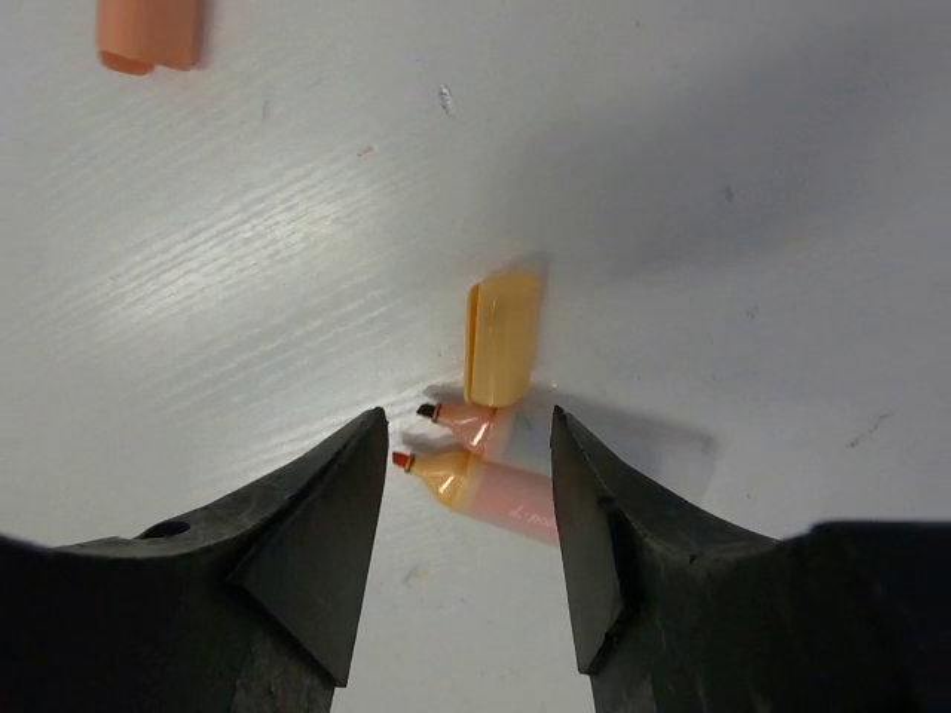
(1) Sorting the yellow cap located at x=502, y=311 and the orange cap located at x=143, y=36 by pixel row counted from the top, smallest first, which ends up first in the list: the yellow cap located at x=502, y=311 or the orange cap located at x=143, y=36? Answer in JSON.
Solution: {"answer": "the orange cap"}
(2) Pulling the orange cap located at x=143, y=36 to centre it in the picture: is the trailing edge its right or left side? Answer in JSON.
Solution: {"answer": "left"}
